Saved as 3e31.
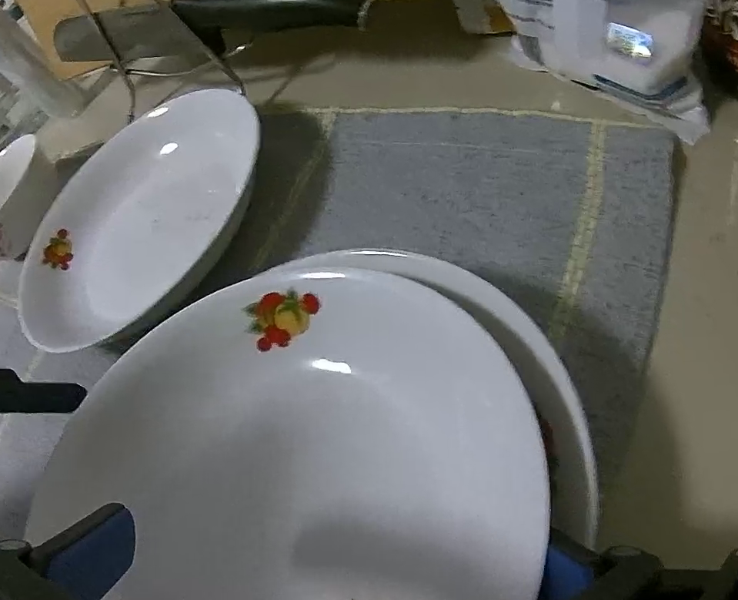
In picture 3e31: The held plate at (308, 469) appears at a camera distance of 16.9 cm.
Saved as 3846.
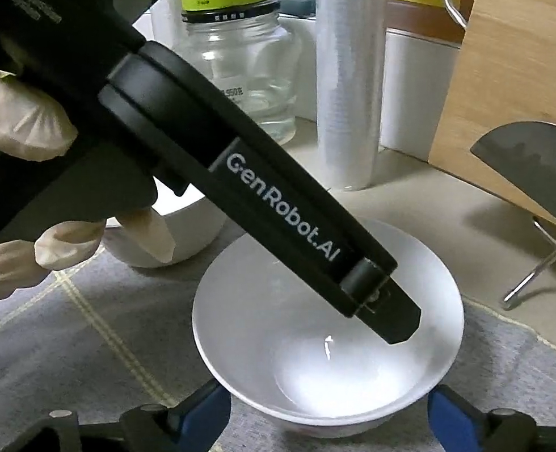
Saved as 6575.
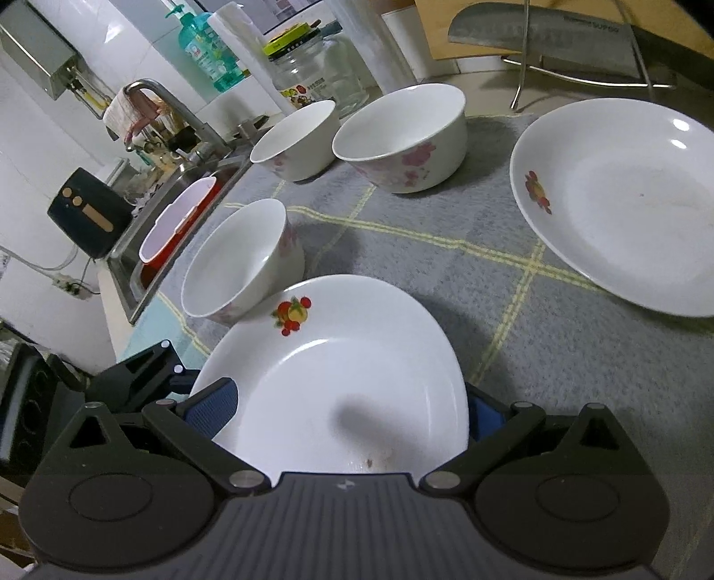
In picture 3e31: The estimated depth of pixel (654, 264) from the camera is 18.8 cm.
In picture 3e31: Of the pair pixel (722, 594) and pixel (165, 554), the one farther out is pixel (165, 554).
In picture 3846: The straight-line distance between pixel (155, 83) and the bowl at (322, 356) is 15.1 cm.
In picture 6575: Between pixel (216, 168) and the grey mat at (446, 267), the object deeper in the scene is pixel (216, 168).
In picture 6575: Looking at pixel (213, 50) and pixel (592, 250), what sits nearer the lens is pixel (592, 250).
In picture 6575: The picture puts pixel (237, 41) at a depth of 36.6 cm.
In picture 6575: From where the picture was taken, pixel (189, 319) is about 31.7 cm away.
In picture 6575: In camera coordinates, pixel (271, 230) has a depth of 26.1 cm.
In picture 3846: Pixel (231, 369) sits 15.6 cm from the camera.
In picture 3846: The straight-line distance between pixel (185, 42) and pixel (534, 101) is 27.0 cm.
